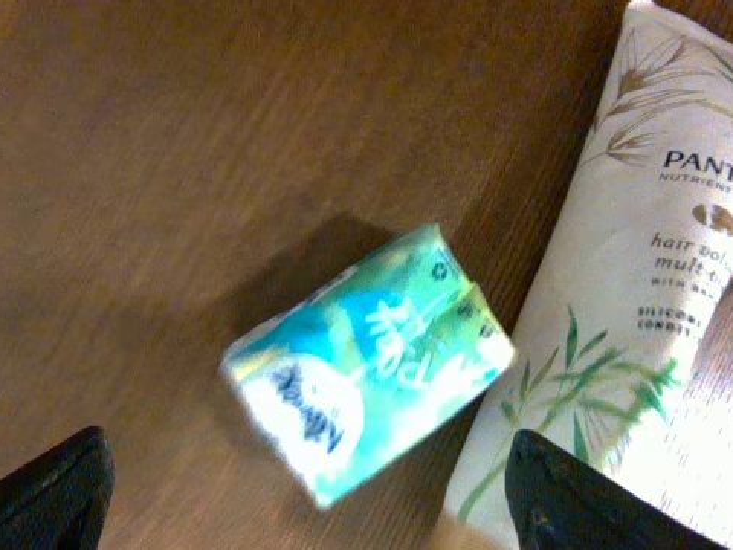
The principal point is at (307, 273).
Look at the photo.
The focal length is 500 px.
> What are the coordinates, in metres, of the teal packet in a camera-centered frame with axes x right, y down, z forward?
(0.013, 0.028, 0.141)
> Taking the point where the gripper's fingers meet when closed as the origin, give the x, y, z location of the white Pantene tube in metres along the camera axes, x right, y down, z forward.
(0.117, -0.070, 0.056)
